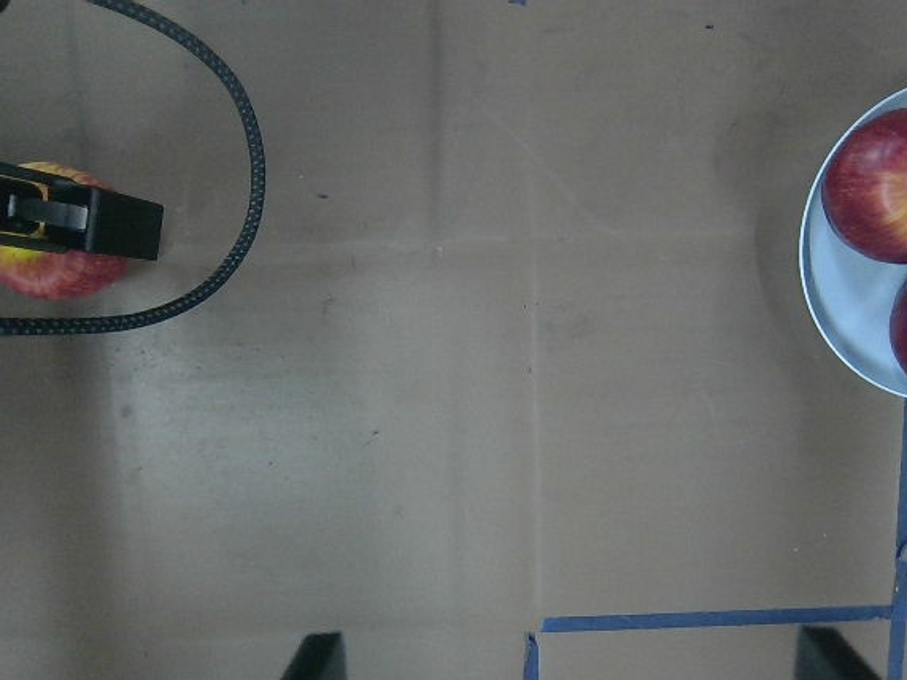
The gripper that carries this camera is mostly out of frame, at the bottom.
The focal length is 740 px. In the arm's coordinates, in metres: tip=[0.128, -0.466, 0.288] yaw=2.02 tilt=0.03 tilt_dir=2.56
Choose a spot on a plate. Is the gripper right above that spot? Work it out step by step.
Plate: at (842, 318)
Spot straight below the gripper: (523, 434)
Error right in the image ≈ 0.192 m
Error up in the image ≈ 0.066 m
Image right, in the arm's axes = (cos(yaw), sin(yaw)) = (cos(2.02), sin(2.02)) = (-0.434, 0.901)
Image up, in the arm's axes = (-sin(yaw), cos(yaw)) = (-0.901, -0.434)
Move = error right × image right + error up × image up = 0.192 × (-0.434, 0.901) + 0.066 × (-0.901, -0.434) = (-0.143, 0.144) m
Target = tip + move = (0.128, -0.466) + (-0.143, 0.144) = (-0.015, -0.322) m
Length of the move = √((-0.143)² + 0.144²) = 0.203 m
Lined up (within 0.02 m)? 0.203 ≥ 0.02, so no
